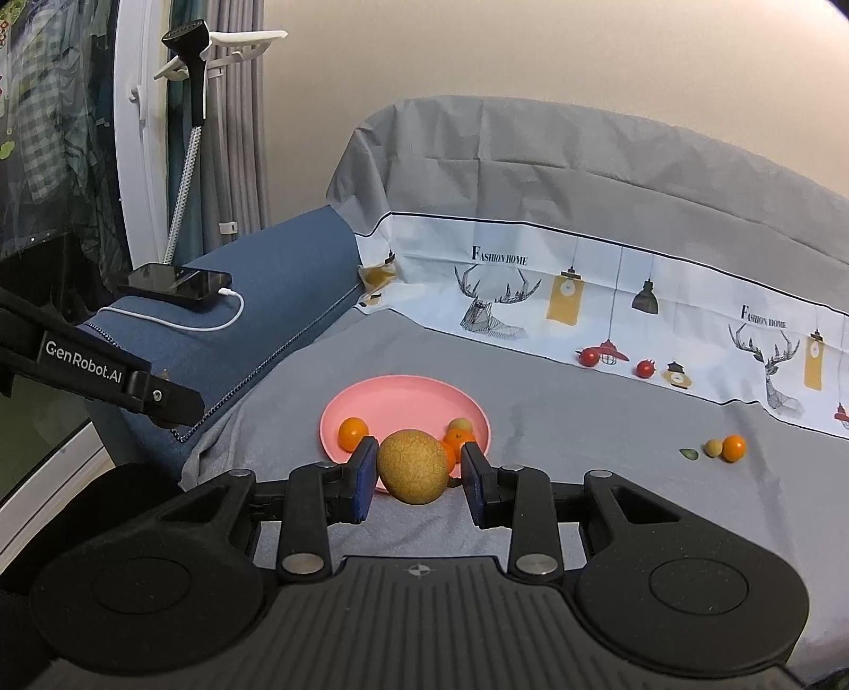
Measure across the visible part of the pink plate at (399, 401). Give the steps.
Physical span ≈ 20.1 cm
Edges: (320, 422), (482, 410)
Apparent span = √((482 − 320)² + (422 − 410)²) = 162 px
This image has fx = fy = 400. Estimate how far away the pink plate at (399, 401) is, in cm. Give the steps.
Distance from the camera = focal length × physical span ÷ apparent span = 400 × 20.1 ÷ 162 = 49.6 cm
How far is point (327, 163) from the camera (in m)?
1.024
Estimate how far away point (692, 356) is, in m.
0.635
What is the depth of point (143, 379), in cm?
11.5
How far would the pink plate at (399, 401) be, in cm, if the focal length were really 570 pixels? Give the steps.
Distance from the camera = focal length × physical span ÷ apparent span = 570 × 20.1 ÷ 162 = 70.7 cm
